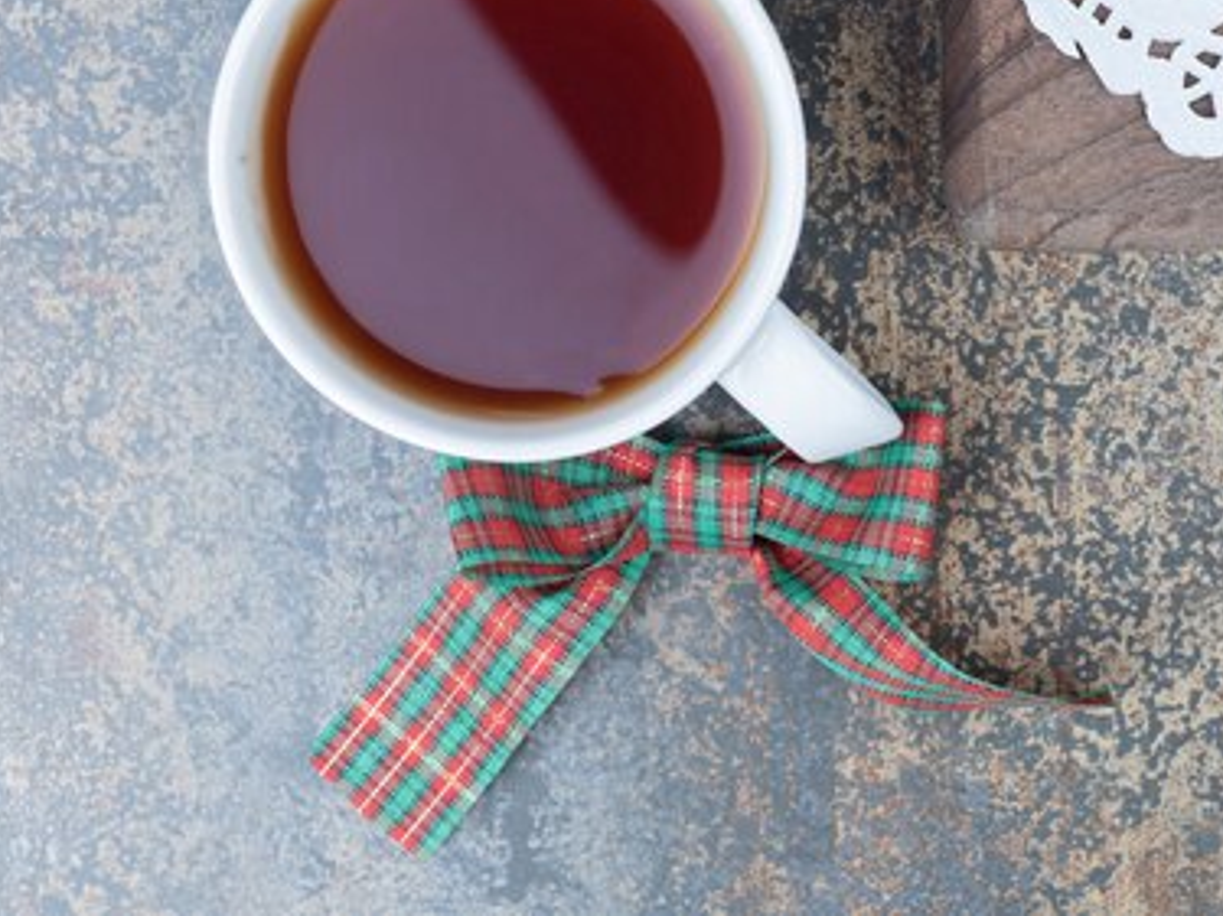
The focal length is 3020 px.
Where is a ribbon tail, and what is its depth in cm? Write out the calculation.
Pixel: (872, 640)
Edges: (754, 568), (1097, 705)
Span in the image = √((1097 − 754)² + (705 − 568)²) = 369 px
True span ≈ 6.0 cm
Depth = focal length × true span / span in the image = 3020 × 6.0 / 369 = 49.1 cm
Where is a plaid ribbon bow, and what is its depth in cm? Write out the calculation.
Pixel: (588, 581)
Edges: (314, 751), (934, 490)
Span in the image = √((934 − 314)² + (751 − 490)²) = 673 px
True span ≈ 11.0 cm
Depth = focal length × true span / span in the image = 3020 × 11.0 / 673 = 49.4 cm
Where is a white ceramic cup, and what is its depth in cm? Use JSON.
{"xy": [712, 347], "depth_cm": 42.9}
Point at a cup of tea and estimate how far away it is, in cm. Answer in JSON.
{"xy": [523, 171], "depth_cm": 44.7}
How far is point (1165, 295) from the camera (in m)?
0.50
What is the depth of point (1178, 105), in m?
0.44
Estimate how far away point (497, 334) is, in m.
0.44
